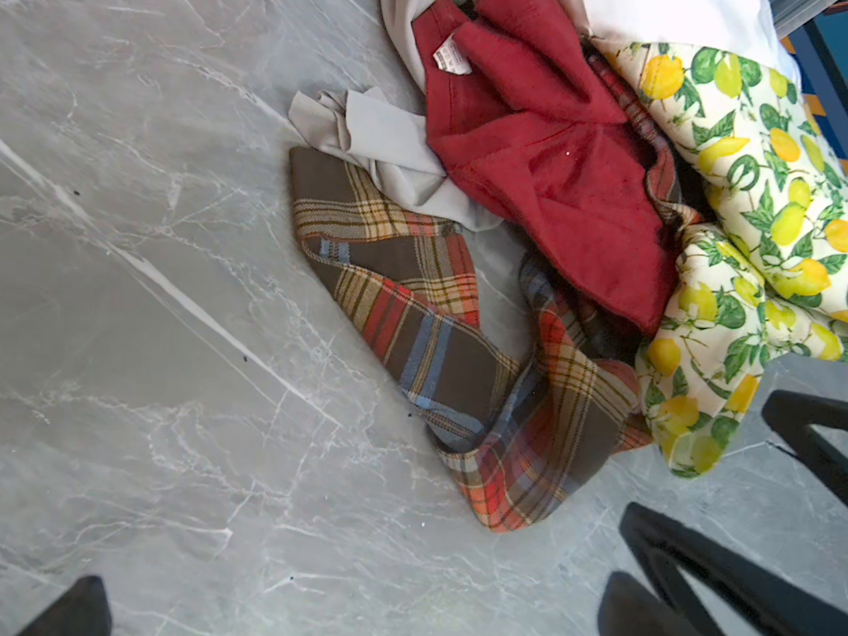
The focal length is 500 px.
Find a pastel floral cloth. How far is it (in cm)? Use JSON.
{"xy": [782, 288], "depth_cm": 32.1}
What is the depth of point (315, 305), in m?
0.272
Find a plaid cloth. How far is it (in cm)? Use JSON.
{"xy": [527, 425], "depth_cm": 30.7}
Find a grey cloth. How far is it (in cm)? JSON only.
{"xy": [353, 126], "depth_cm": 27.3}
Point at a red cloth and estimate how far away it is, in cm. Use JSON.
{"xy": [532, 138], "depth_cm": 30.9}
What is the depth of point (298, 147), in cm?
28.3
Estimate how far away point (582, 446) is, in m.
0.284
